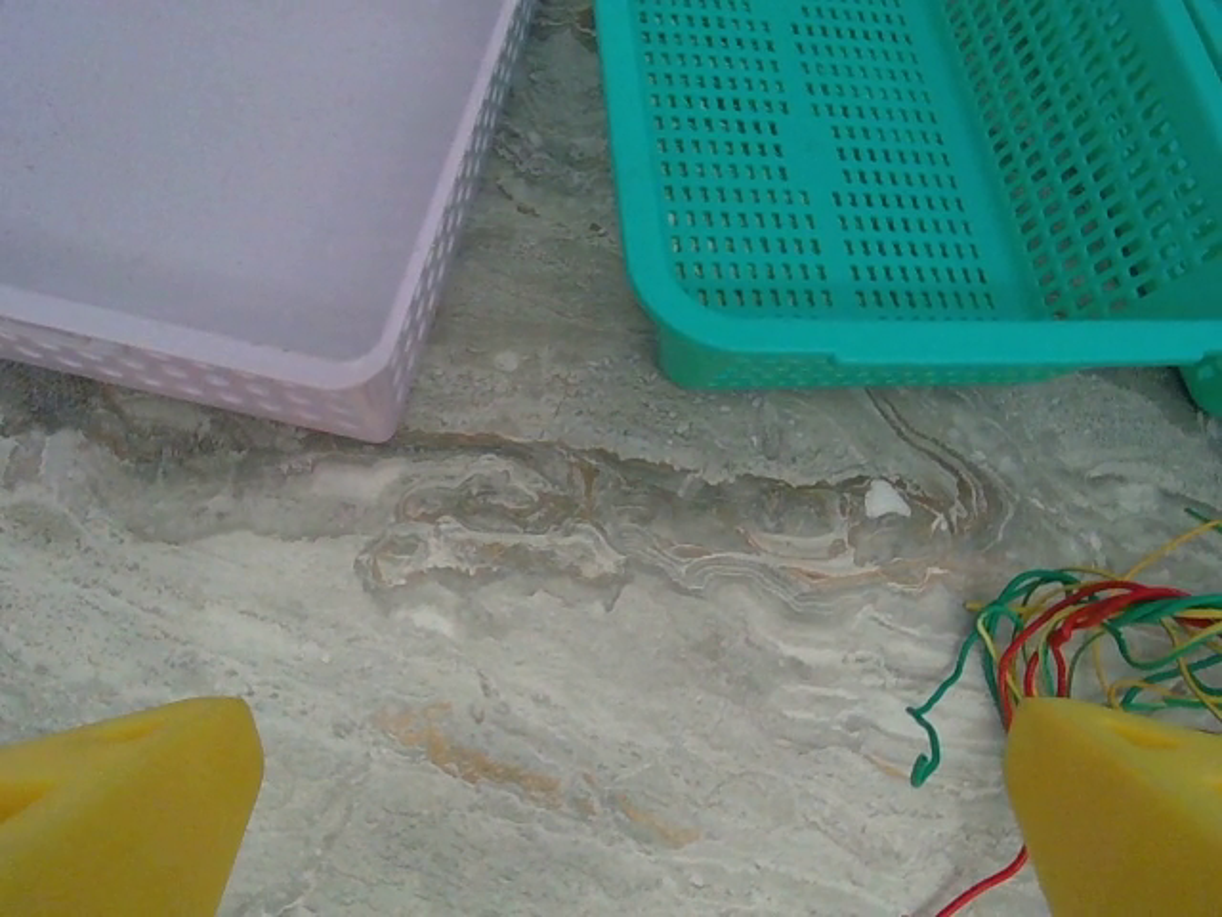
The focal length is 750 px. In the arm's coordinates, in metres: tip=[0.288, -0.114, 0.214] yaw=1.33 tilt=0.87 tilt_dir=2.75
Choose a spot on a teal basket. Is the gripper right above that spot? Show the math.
Teal basket: at (881, 191)
Where the gripper would land: (538, 769)
Gap right in the picture ≈ 0.166 m
Gap up in the picture ≈ 0.283 m
Picture right, in the arm's axes = (cos(yaw), sin(yaw)) = (cos(1.33), sin(1.33)) = (0.238, 0.971)
Picture up, in the arm's axes = (-sin(yaw), cos(yaw)) = (-0.971, 0.238)
Move = gap right × picture right + gap up × picture up = 0.166 × (0.238, 0.971) + 0.283 × (-0.971, 0.238) = (-0.235, 0.229) m
Goal = tip + move = (0.288, -0.114) + (-0.235, 0.229) = (0.053, 0.115) m
Distance to move = √((-0.235)² + 0.229²) = 0.328 m
Lined up (within 0.02 m)? 0.328 ≥ 0.02, so no
